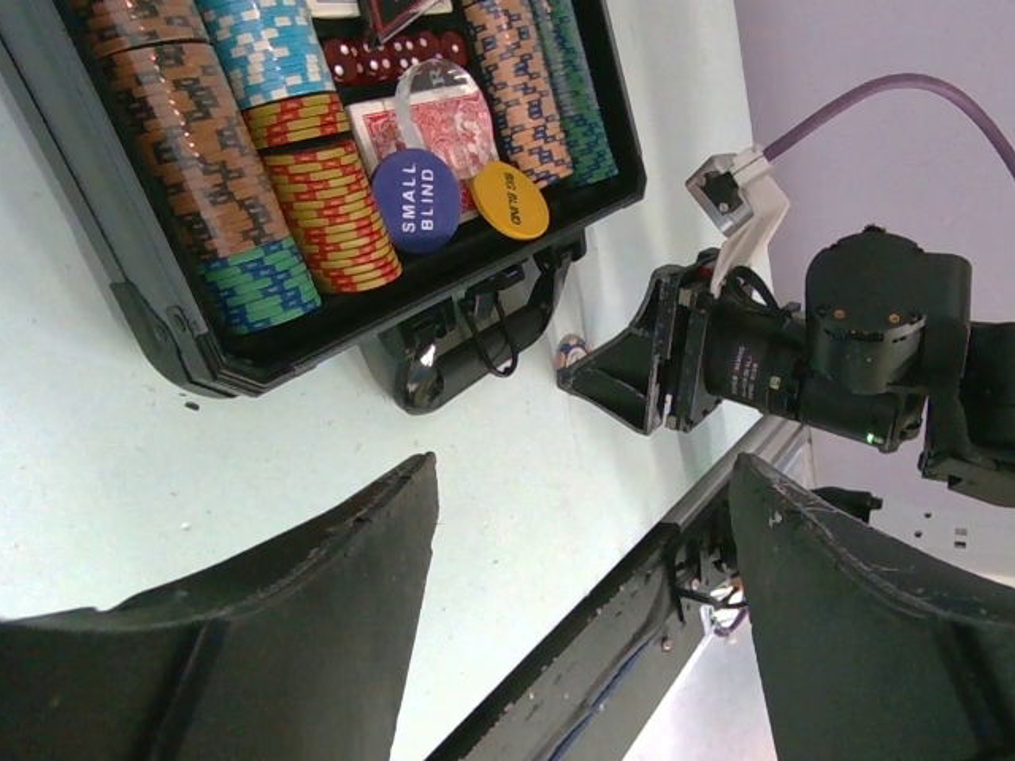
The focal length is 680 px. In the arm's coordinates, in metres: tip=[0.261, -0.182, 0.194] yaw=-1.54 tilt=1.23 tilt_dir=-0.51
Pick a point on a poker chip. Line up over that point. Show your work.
Poker chip: at (527, 118)
Going straight down, the gripper lands at: (179, 453)
Offset right in the image: about 0.157 m
Offset up in the image: about 0.179 m
Image right, in the arm's axes = (cos(yaw), sin(yaw)) = (cos(-1.54), sin(-1.54)) = (0.031, -1.000)
Image up, in the arm's axes = (-sin(yaw), cos(yaw)) = (1.000, 0.031)
Move = offset right * image right + offset up * image up = 0.157 * (0.031, -1.000) + 0.179 * (1.000, 0.031) = (0.184, -0.151) m
Goal = tip + move = (0.261, -0.182) + (0.184, -0.151) = (0.445, -0.333) m
Distance to move = sqrt(0.184^2 + (-0.151)^2) = 0.238 m
Lined up to begin with (within 0.02 m)? 0.238 >= 0.02, so no
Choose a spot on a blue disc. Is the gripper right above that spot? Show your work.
Blue disc: at (414, 183)
Going straight down, the gripper lands at: (179, 453)
Offset right in the image: about 0.081 m
Offset up in the image: about 0.121 m
Image right, in the arm's axes = (cos(yaw), sin(yaw)) = (cos(-1.54), sin(-1.54)) = (0.031, -1.000)
Image up, in the arm's axes = (-sin(yaw), cos(yaw)) = (1.000, 0.031)
Move = offset right * image right + offset up * image up = 0.081 * (0.031, -1.000) + 0.121 * (1.000, 0.031) = (0.124, -0.077) m
Goal = tip + move = (0.261, -0.182) + (0.124, -0.077) = (0.385, -0.259) m
Distance to move = sqrt(0.124^2 + (-0.077)^2) = 0.146 m
Lined up (within 0.02 m)? 0.146 >= 0.02, so no
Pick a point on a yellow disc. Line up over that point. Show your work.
Yellow disc: at (508, 198)
Going straight down, the gripper lands at: (179, 453)
Offset right in the image: about 0.142 m
Offset up in the image: about 0.130 m
Image right, in the arm's axes = (cos(yaw), sin(yaw)) = (cos(-1.54), sin(-1.54)) = (0.031, -1.000)
Image up, in the arm's axes = (-sin(yaw), cos(yaw)) = (1.000, 0.031)
Move = offset right * image right + offset up * image up = 0.142 * (0.031, -1.000) + 0.130 * (1.000, 0.031) = (0.134, -0.138) m
Goal = tip + move = (0.261, -0.182) + (0.134, -0.138) = (0.395, -0.320) m
Distance to move = sqrt(0.134^2 + (-0.138)^2) = 0.192 m
Lined up to begin with (within 0.02 m)? 0.192 >= 0.02, so no
